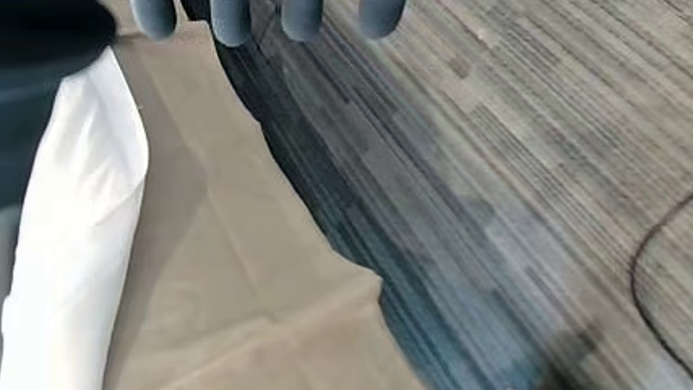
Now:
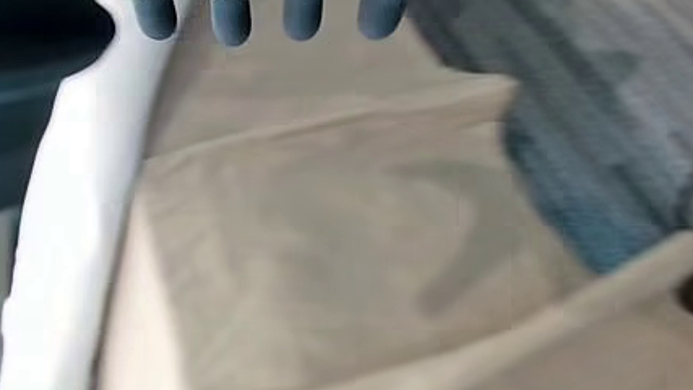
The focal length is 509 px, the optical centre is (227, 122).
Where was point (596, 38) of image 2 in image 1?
[464, 186]
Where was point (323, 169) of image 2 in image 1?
out of view
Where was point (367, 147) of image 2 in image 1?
[274, 358]
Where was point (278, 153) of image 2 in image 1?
[204, 384]
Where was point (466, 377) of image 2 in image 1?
out of view
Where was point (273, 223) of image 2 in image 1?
out of view
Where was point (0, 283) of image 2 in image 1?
on the gripper
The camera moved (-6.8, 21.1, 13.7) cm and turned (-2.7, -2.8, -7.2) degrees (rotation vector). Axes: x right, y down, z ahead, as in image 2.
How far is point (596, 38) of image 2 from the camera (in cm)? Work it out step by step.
Match in image 1: (464, 186)
Lens distortion: small
Without the rotation = (464, 186) rotated by (2.7, 2.8, 7.2) degrees = (485, 194)
Parallax in y = 194 − 38 = 156 px
Pixels from centre = 194 − 122 = 72 px
Depth = (focal length × move down − pixels from centre × move ahead) / parallax = (509 × 21.1 − 72 × 13.7) / 156 = (10739.9 − 986.4) / 156 = 9753.5 / 156 = 62.5 cm
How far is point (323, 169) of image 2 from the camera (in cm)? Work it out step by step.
Match in image 1: out of view, so can't triangulate
Estimated depth ≈ 39.6 cm
